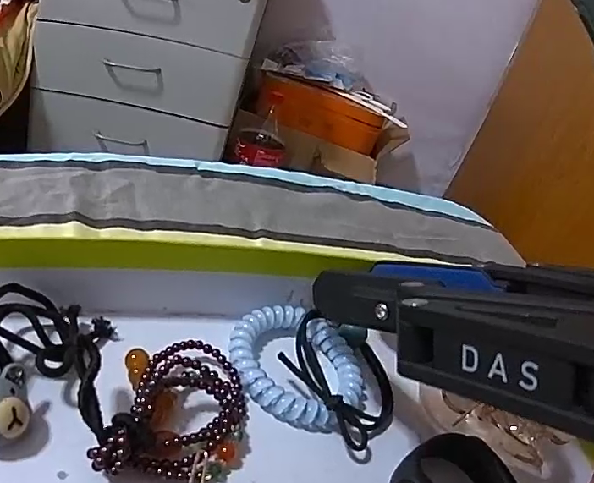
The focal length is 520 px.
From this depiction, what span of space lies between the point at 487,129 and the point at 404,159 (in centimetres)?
26.1

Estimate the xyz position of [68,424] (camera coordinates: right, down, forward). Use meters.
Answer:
(-0.069, 0.054, 0.139)

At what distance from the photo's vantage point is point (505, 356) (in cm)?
9.5

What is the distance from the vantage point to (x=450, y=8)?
1.230 m

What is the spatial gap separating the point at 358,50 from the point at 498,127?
39.5cm

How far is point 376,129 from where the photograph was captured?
1189mm

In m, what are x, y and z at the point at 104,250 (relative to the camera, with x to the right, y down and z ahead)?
(-0.065, 0.002, 0.170)

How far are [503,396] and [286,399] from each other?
9.3cm

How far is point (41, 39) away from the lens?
2.690 feet

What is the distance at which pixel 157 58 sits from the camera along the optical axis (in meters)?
0.861

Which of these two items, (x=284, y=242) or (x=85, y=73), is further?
(x=85, y=73)

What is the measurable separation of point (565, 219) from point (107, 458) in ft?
3.029

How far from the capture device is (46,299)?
0.164 m

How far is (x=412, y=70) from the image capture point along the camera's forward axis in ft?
4.342

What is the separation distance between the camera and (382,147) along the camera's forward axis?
3.964 feet

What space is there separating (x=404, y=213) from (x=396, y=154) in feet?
3.762

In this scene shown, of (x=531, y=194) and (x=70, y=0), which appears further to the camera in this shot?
(x=531, y=194)

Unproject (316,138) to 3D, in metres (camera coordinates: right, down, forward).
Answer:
(0.051, -0.236, 1.175)

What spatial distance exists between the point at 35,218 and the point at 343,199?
0.606 ft

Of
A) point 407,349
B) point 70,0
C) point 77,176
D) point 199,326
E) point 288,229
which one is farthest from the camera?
point 70,0

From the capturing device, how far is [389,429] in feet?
0.620

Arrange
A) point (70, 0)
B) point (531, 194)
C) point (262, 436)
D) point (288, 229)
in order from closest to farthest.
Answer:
point (262, 436)
point (288, 229)
point (70, 0)
point (531, 194)

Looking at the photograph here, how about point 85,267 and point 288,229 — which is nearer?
point 85,267
